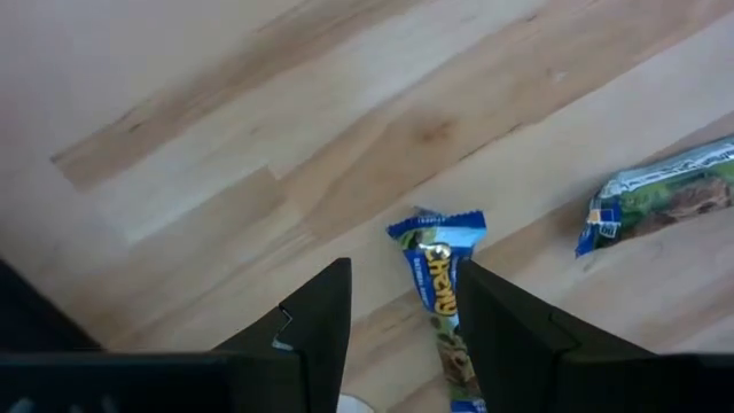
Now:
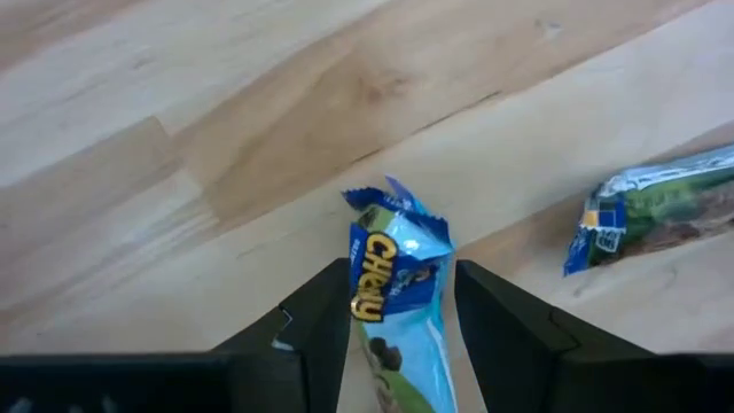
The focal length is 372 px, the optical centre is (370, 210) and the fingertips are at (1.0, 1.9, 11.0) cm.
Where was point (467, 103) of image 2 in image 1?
[497, 135]
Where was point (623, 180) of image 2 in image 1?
[617, 184]
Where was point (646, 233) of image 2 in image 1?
[636, 223]
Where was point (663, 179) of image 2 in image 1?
[648, 182]
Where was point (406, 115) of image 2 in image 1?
[453, 148]
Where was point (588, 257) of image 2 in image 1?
[594, 242]
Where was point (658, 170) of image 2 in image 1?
[645, 173]
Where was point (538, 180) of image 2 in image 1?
[553, 186]
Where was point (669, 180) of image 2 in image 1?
[652, 182]
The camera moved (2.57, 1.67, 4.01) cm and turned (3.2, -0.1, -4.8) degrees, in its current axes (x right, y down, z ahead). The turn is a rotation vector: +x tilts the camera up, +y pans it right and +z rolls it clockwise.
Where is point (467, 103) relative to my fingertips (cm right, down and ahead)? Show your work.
Same point in image 1: (497, 135)
Lens distortion: small
Without the rotation = (497, 135) rotated by (-3.2, 0.1, 4.8) degrees = (502, 167)
Disparity in y = 167 − 103 = 64 px
Pixels from centre = 167 − 210 = -43 px
Depth = (focal length × move down − pixels from centre × move ahead) ÷ disparity = (372 × 1.67 − (-43) × 4.01) ÷ 64 = (621.24 − (-172.43)) ÷ 64 = 793.67 ÷ 64 = 12.4 cm
Right of the camera = (x − centre x) × depth ÷ focal length = (467 − 370) × 12.4 ÷ 372 = 3.2 cm
Down from the camera = (y − centre y) × depth ÷ focal length = (103 − 210) × 12.4 ÷ 372 = -3.6 cm
Offset = (right, down, depth) − fingertips = (3.2, -3.6, 12.4) − (1.0, 1.9, 11.0) = (2.2, -5.5, 1.4) cm
Would closing now pinch that exact spot? no
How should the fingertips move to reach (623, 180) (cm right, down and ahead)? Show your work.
Same point in image 1: (617, 184)
Lens distortion: small
Without the rotation = (617, 184) rotated by (-3.2, 0.1, 4.8) degrees = (618, 226)
Disparity in y = 226 − 180 = 46 px
Pixels from centre = 226 − 210 = 16 px
Depth = (focal length × move down − pixels from centre × move ahead) ÷ disparity = (372 × 1.67 − 16 × 4.01) ÷ 46 = (621.24 − 64.16) ÷ 46 = 557.08 ÷ 46 = 12.1 cm
Right of the camera = (x − centre x) × depth ÷ focal length = (623 − 370) × 12.1 ÷ 372 = 8.2 cm
Down from the camera = (y − centre y) × depth ÷ focal length = (180 − 210) × 12.1 ÷ 372 = -1.0 cm
Offset = (right, down, depth) − fingertips = (8.2, -1.0, 12.1) − (1.0, 1.9, 11.0) = (7.2, -2.9, 1.1) cm
Would closing now pinch that exact spot? no
